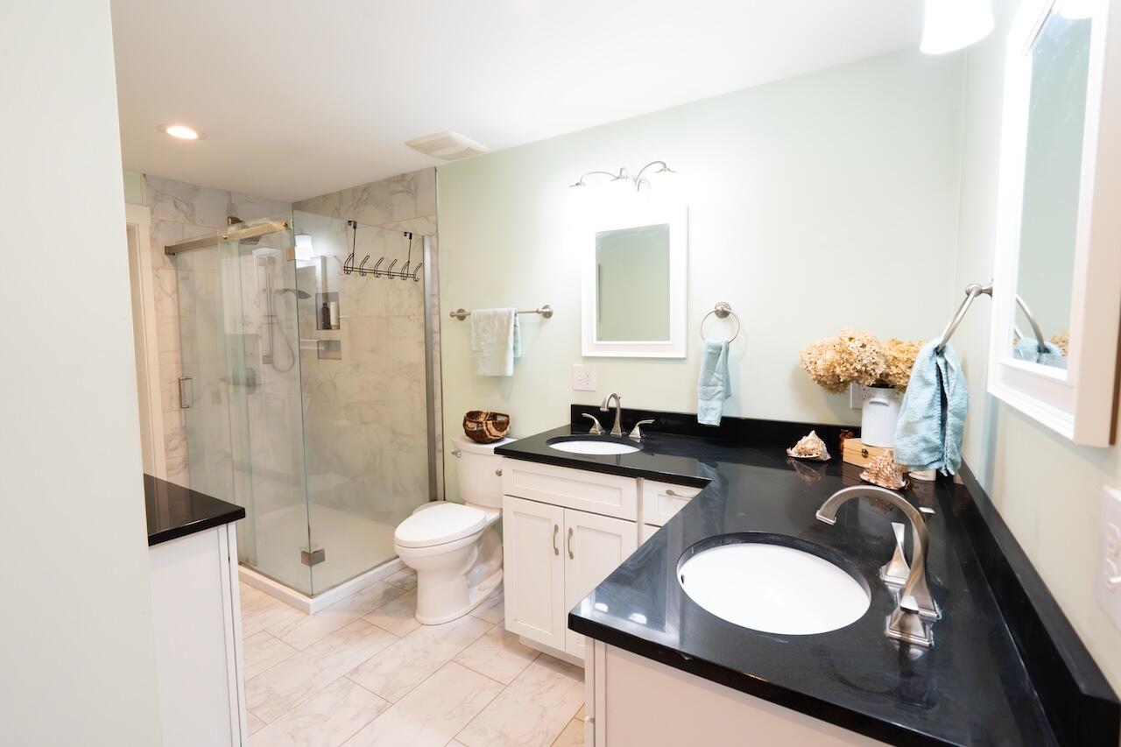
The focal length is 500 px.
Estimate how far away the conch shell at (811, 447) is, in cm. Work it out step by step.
Edge pixels: (786, 453), (829, 453)
Real span ≈ 16.4 cm
Span in the image = 829 − 786 = 43 px
Depth = focal length × real span ÷ span in the image = 500 × 16.4 ÷ 43 = 190.7 cm
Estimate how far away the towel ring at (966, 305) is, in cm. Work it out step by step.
Edge pixels: (938, 347), (1049, 348)
Real span ≈ 24.0 cm
Span in the image = √((1049 − 938)² + (348 − 347)²) = 111 px
Depth = focal length × real span ÷ span in the image = 500 × 24.0 ÷ 111 = 108.1 cm
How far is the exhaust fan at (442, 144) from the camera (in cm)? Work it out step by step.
Edge pixels: (408, 146), (486, 146)
Real span ≈ 41.5 cm
Span in the image = 486 − 408 = 78 px
Depth = focal length × real span ÷ span in the image = 500 × 41.5 ÷ 78 = 266.0 cm
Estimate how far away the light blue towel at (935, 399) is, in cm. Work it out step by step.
Edge pixels: (938, 339), (922, 471)
Real span ≈ 29.9 cm
Span in the image = √((938 − 922)² + (471 − 339)²) = 133 px
Depth = focal length × real span ÷ span in the image = 500 × 29.9 ÷ 133 = 112.4 cm
